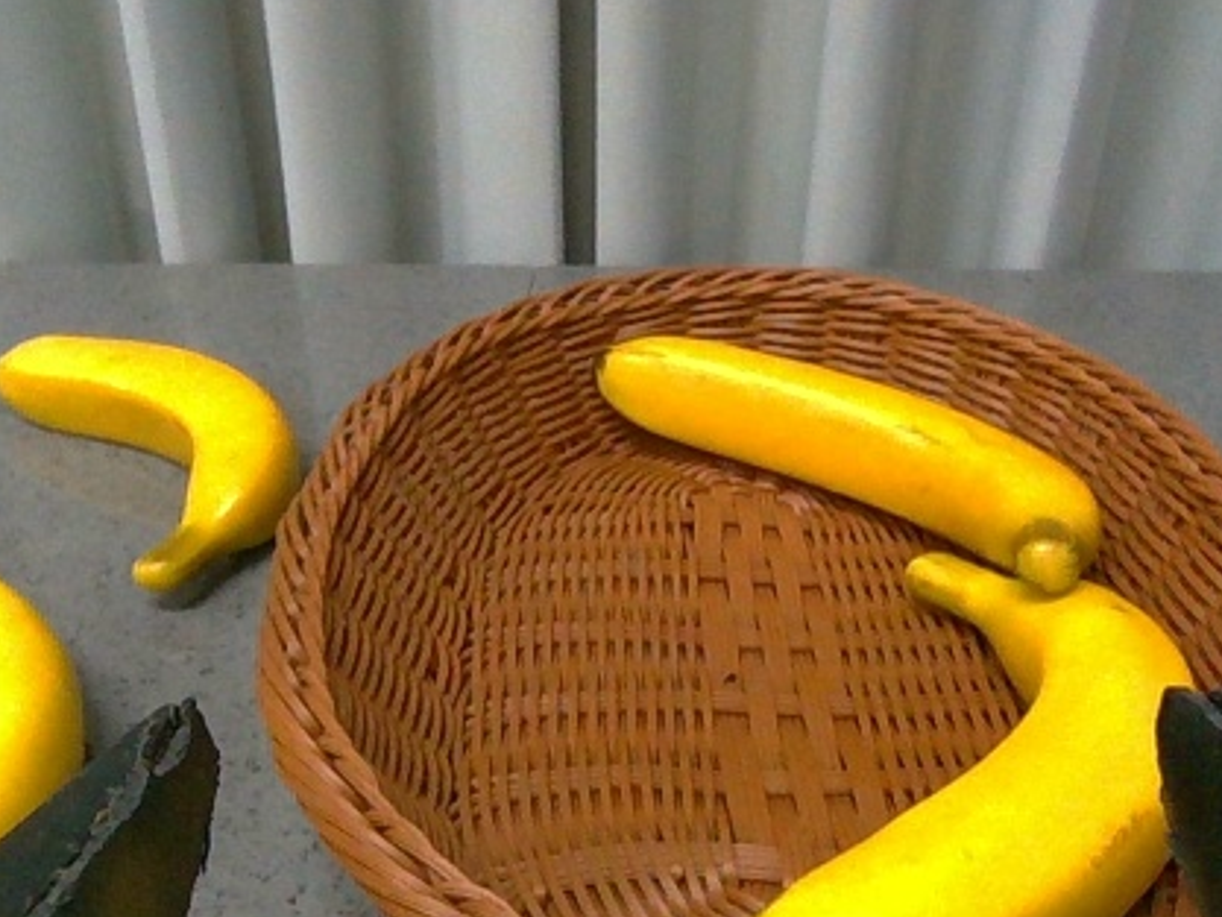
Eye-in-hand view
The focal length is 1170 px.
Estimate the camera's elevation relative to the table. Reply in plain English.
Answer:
The lens's height over the table is 22.9 centimeters.
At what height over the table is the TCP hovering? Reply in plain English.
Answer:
The tool tip's height over the table is 15.9 centimeters.
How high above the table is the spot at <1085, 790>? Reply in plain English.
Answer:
The spot at <1085, 790> is 5.2 centimeters above the table.
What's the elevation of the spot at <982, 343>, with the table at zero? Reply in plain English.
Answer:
Relative to the table, the height of the spot at <982, 343> is 6.2 centimeters.
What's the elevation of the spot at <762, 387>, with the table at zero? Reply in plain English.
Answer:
Relative to the table, the height of the spot at <762, 387> is 5.1 centimeters.
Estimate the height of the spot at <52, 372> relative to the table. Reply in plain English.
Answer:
Relative to the table, the height of the spot at <52, 372> is 3.0 centimeters.
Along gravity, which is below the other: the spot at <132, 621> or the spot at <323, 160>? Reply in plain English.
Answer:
Of the spot at <132, 621> and the spot at <323, 160>, the spot at <132, 621> is lower.
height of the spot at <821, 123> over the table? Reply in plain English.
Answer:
The spot at <821, 123> is 7.5 centimeters above the table.
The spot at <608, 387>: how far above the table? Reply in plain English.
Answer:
Measured up from the table, the spot at <608, 387> is at 4.1 centimeters.
